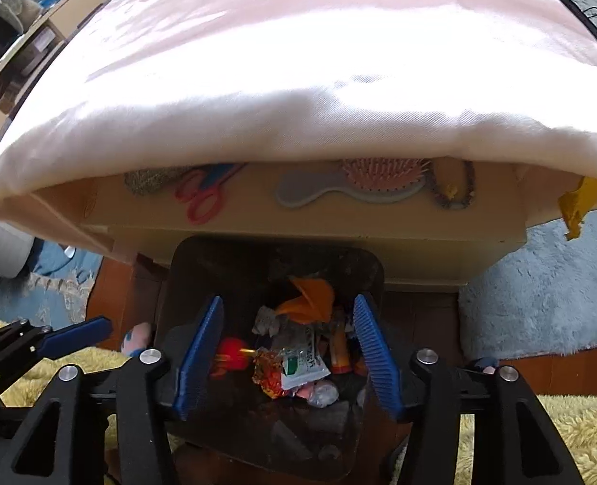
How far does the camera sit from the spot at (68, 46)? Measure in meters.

0.234

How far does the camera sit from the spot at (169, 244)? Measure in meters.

0.347

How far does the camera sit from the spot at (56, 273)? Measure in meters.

0.622

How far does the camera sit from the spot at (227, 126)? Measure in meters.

0.101

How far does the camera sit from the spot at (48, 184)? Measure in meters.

0.148

